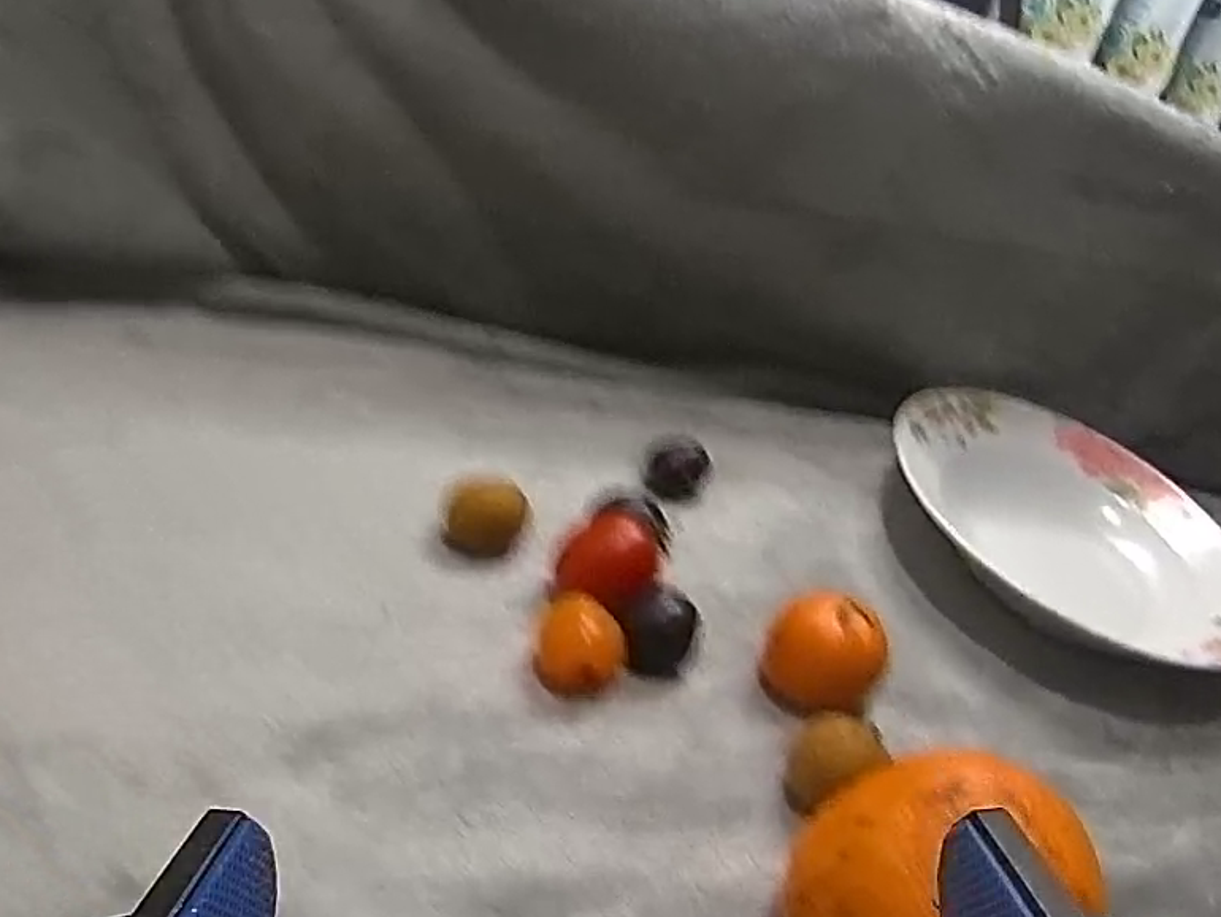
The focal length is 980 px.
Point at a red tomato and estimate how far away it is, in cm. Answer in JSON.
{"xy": [604, 549], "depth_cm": 28.7}
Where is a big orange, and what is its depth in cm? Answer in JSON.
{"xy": [904, 901], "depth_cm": 18.2}
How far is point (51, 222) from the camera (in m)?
0.339
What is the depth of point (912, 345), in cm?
42.7
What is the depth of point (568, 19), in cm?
32.4
